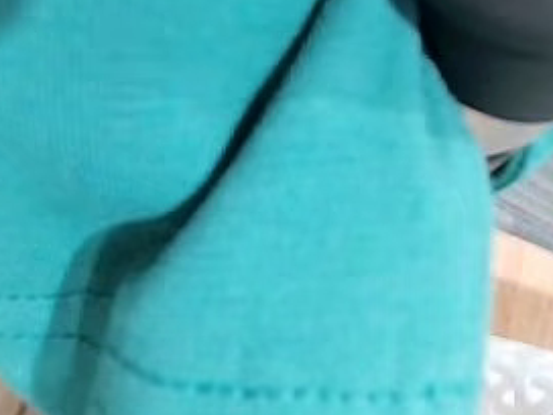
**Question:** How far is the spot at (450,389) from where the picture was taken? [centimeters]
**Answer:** 7.6

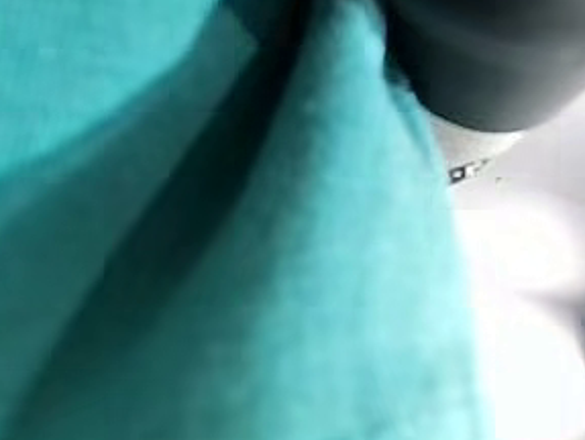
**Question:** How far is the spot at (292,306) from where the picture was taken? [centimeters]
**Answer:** 6.3

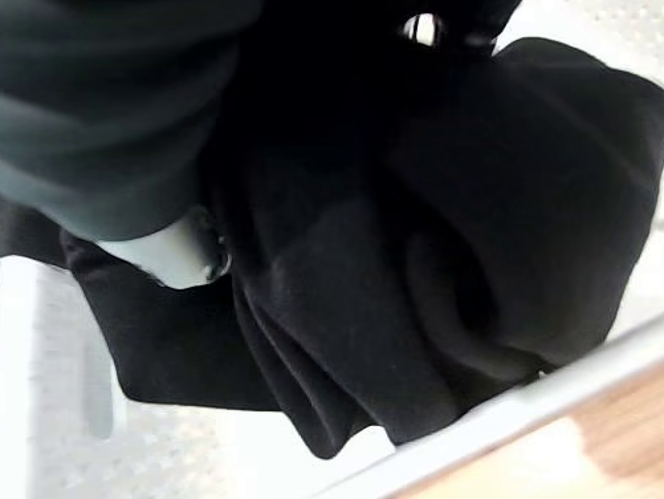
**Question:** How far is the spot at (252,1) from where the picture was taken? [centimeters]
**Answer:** 5.3

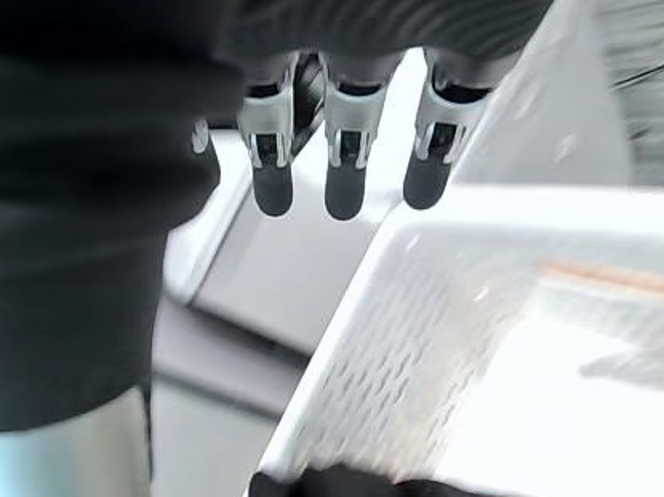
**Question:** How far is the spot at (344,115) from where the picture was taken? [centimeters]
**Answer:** 15.5

